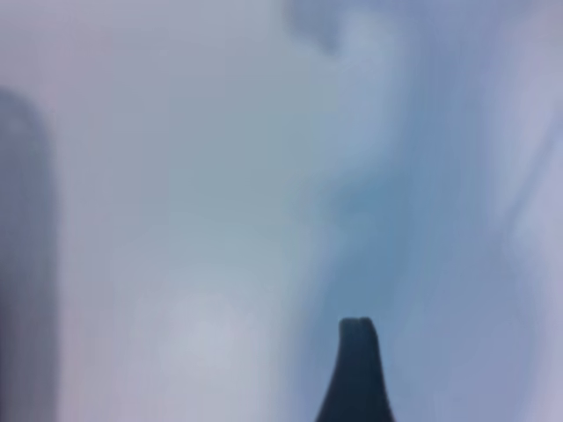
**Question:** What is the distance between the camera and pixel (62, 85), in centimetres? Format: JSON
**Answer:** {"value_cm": 23.5}

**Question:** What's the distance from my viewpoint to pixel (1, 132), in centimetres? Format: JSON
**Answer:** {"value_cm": 23.9}

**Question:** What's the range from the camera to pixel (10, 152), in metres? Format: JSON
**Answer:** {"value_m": 0.240}

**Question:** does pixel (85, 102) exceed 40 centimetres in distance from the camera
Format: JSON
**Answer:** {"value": false}

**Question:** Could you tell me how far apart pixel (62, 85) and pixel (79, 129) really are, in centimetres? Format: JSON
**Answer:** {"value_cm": 2.3}

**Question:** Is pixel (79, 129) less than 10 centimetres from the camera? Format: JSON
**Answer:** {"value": false}

